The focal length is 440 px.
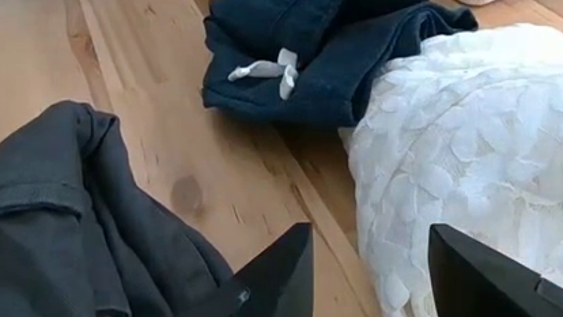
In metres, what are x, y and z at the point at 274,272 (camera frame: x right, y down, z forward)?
(-0.001, 0.020, 0.076)

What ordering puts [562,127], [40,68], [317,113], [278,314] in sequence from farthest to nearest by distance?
[40,68], [317,113], [562,127], [278,314]

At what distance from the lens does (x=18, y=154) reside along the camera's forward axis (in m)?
0.20

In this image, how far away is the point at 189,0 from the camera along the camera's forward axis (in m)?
0.41

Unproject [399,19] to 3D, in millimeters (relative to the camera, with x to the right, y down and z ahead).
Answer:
(68, -80, 249)

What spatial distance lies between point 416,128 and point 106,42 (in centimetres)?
28.0

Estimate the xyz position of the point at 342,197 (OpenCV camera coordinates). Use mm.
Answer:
(35, 23, 249)

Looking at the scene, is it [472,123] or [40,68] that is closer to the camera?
[472,123]

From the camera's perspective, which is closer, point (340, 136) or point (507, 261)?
point (507, 261)

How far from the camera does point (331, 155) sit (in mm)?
273

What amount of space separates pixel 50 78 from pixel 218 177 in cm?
15.9

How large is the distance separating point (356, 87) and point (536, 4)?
0.32m

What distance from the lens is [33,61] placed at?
347 millimetres

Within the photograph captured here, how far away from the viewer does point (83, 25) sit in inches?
15.16

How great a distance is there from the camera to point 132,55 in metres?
0.35

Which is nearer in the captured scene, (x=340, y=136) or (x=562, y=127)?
(x=562, y=127)

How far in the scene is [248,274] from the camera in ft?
0.25

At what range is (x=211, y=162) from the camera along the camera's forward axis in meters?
0.27

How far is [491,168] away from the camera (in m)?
0.15

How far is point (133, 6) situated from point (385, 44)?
26.1cm

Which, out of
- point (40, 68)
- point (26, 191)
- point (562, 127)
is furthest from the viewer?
point (40, 68)

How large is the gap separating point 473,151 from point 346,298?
96 mm

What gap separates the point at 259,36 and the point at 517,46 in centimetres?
15.7
